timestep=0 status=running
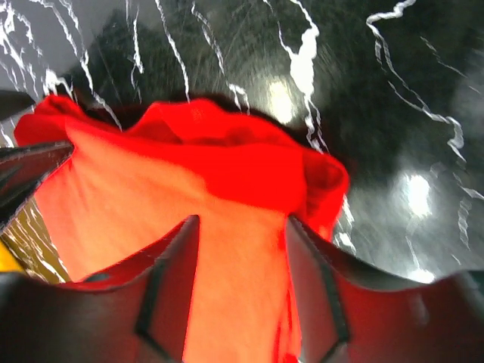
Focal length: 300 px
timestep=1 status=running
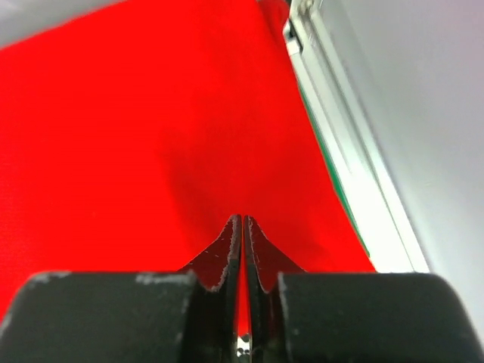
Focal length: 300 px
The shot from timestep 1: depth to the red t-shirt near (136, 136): 209 mm.
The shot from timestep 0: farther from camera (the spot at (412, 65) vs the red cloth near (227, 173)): The red cloth near (227, 173).
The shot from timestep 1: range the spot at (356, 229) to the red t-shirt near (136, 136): 192 mm.
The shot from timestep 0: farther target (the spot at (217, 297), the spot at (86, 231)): The spot at (86, 231).
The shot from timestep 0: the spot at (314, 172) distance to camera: 150 mm.
